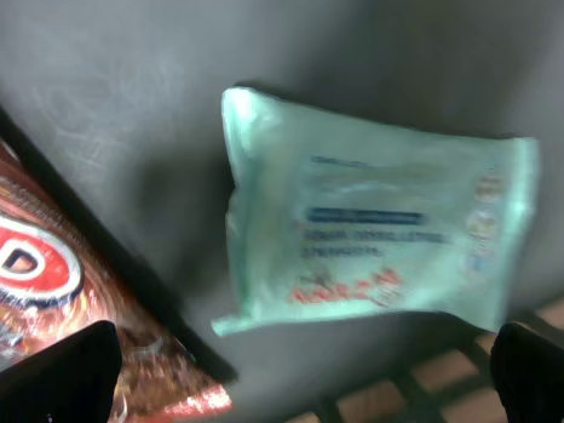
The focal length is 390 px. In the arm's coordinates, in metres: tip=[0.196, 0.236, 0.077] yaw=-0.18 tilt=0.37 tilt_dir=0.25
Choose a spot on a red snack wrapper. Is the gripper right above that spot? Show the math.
Red snack wrapper: at (11, 270)
Spot straight below the gripper: (259, 270)
Gap right in the image ≈ -0.071 m
Gap up in the image ≈ 0.008 m
Image right, in the arm's axes = (cos(yaw), sin(yaw)) = (cos(-0.18), sin(-0.18)) = (0.984, -0.179)
Image up, in the arm's axes = (-sin(yaw), cos(yaw)) = (0.179, 0.984)
Move = gap right * image right + gap up * image up = -0.071 * (0.984, -0.179) + 0.008 * (0.179, 0.984) = (-0.068, 0.021) m
Target = tip + move = (0.196, 0.236) + (-0.068, 0.021) = (0.128, 0.257) m
Distance to move = sqrt((-0.068)^2 + 0.021^2) = 0.071 m
Lined up (within 0.02 m)? 0.071 >= 0.02, so no
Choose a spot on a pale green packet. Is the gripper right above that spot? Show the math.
Pale green packet: at (379, 216)
Spot straight below the gripper: (259, 270)
Gap right in the image ≈ 0.045 m
Gap up in the image ≈ 0.014 m
Image right, in the arm's axes = (cos(yaw), sin(yaw)) = (cos(-0.18), sin(-0.18)) = (0.984, -0.179)
Image up, in the arm's axes = (-sin(yaw), cos(yaw)) = (0.179, 0.984)
Move = gap right * image right + gap up * image up = 0.045 * (0.984, -0.179) + 0.014 * (0.179, 0.984) = (0.047, 0.006) m
Target = tip + move = (0.196, 0.236) + (0.047, 0.006) = (0.243, 0.242) m
Distance to move = sqrt(0.047^2 + 0.006^2) = 0.047 m
Lined up (within 0.02 m)? 0.047 >= 0.02, so no
